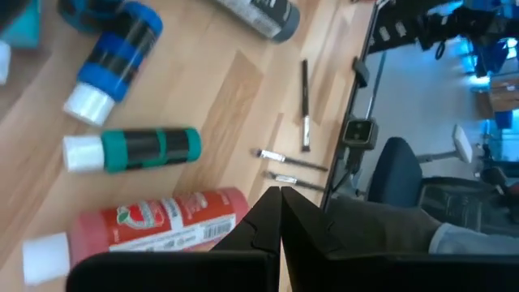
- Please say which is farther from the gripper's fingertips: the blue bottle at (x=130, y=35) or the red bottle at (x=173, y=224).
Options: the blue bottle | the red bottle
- the blue bottle
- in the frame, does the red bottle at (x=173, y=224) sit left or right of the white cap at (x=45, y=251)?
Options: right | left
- right
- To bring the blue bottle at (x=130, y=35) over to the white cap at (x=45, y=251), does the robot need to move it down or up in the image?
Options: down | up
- down
